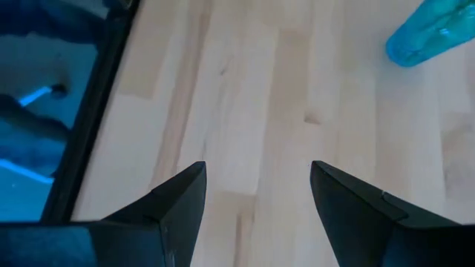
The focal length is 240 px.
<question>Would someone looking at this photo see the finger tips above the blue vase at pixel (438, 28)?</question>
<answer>No.</answer>
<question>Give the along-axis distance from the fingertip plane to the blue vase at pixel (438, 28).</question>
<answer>20.2 centimetres.</answer>
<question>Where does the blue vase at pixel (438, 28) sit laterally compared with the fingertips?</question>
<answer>21.9 centimetres to the right.</answer>
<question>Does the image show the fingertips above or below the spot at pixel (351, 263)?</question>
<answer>Above.</answer>
